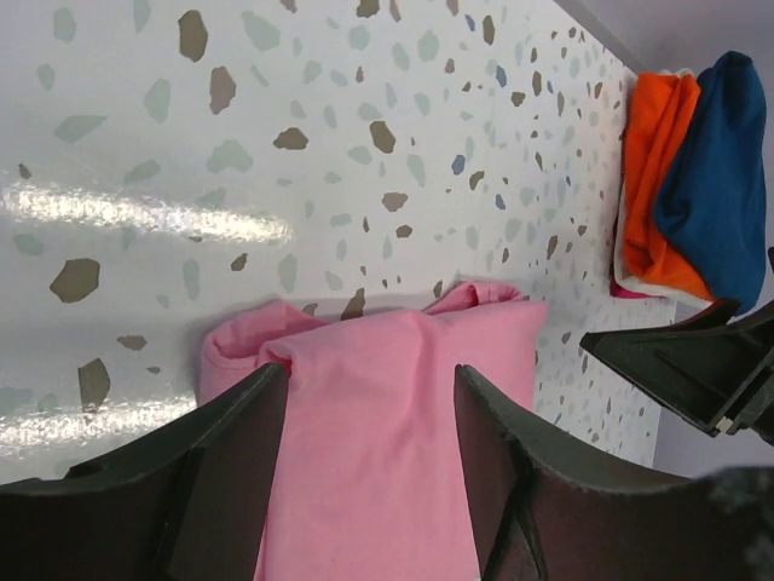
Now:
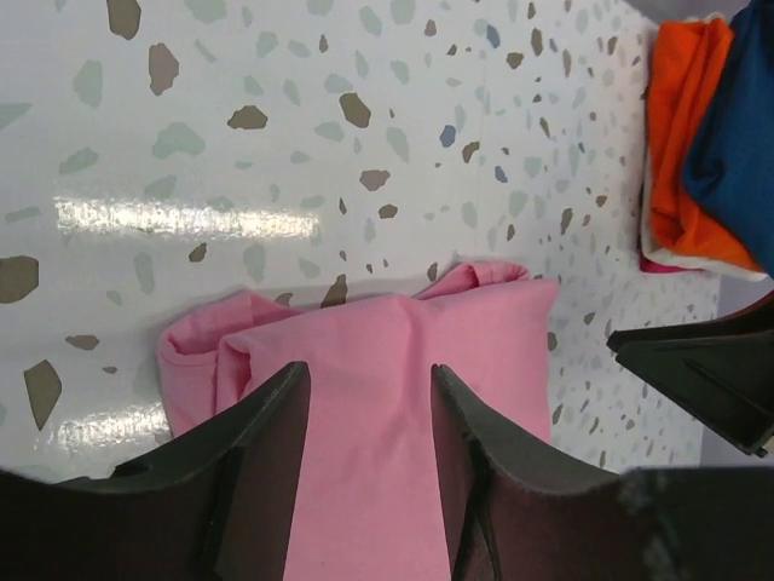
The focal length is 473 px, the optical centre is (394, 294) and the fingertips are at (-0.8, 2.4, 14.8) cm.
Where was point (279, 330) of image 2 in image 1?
[313, 339]
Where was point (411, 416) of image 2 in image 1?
[420, 423]
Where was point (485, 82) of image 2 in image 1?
[492, 117]
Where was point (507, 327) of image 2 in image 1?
[502, 343]
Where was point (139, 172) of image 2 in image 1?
[194, 184]
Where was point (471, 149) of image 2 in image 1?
[476, 177]
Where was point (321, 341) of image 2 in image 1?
[347, 351]
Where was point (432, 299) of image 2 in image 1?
[439, 315]
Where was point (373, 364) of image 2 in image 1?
[388, 374]
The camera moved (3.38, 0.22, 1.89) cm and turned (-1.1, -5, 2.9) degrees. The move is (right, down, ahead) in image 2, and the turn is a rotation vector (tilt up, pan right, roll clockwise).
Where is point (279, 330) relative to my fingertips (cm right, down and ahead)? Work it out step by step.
Match in image 1: (313, 339)
Lens distortion: small
Without the rotation = (313, 339) rotated by (1.1, 5, -2.9) degrees = (357, 332)
Disparity in x = 357 - 279 = 78 px
Pixels from centre = 357 - 394 = -37 px
Depth = (focal length * move right - pixels from centre * move ahead) / disparity = (473 * 3.38 - (-37) * 1.89) / 78 = (1598.74 - (-69.93)) / 78 = 1668.67 / 78 = 21.4 cm
Right of the camera = (x - centre x) * depth / focal length = (279 - 394) * 21.4 / 473 = -5.2 cm
Down from the camera = (y - centre y) * depth / focal length = (330 - 294) * 21.4 / 473 = 1.6 cm
Offset = (right, down, depth) - fingertips = (-5.2, 1.6, 21.4) - (-0.8, 2.4, 14.8) = (-4.4, -0.8, 6.6) cm
Between the fingers? no
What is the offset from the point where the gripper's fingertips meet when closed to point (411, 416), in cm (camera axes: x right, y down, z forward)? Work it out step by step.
Match in image 1: (420, 423)
Lens distortion: small
Without the rotation = (420, 423) rotated by (1.1, 5, -2.9) degrees = (468, 412)
Disparity in x = 468 - 411 = 57 px
Pixels from centre = 468 - 394 = 74 px
Depth = (focal length * move right - pixels from centre * move ahead) / disparity = (473 * 3.38 - 74 * 1.89) / 57 = (1598.74 - 139.86) / 57 = 1458.88 / 57 = 25.6 cm
Right of the camera = (x - centre x) * depth / focal length = (411 - 394) * 25.6 / 473 = 0.9 cm
Down from the camera = (y - centre y) * depth / focal length = (416 - 294) * 25.6 / 473 = 6.6 cm
Offset = (right, down, depth) - fingertips = (0.9, 6.6, 25.6) - (-0.8, 2.4, 14.8) = (1.7, 4.2, 10.8) cm
Between the fingers? no
